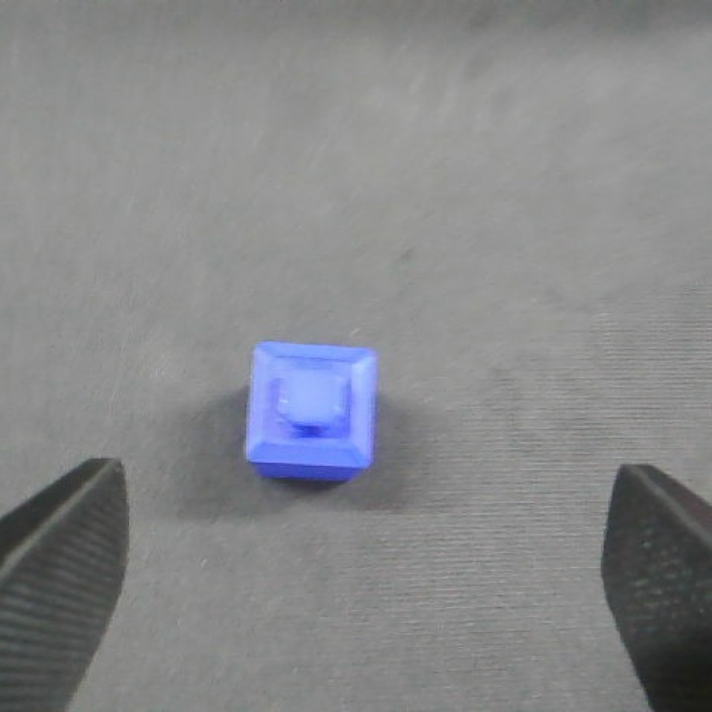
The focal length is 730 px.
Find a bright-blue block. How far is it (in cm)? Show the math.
Position in the image: (310, 414)
Edges: (248, 408), (374, 415)
Span in pixels = √((374 − 248)² + (415 − 408)²) = 126 px
Actual span ≈ 4.9 cm
Depth = focal length × actual span / span in pixels = 730 × 4.9 / 126 = 28.4 cm
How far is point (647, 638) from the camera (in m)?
0.10
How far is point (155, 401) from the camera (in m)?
0.35
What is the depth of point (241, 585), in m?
0.34
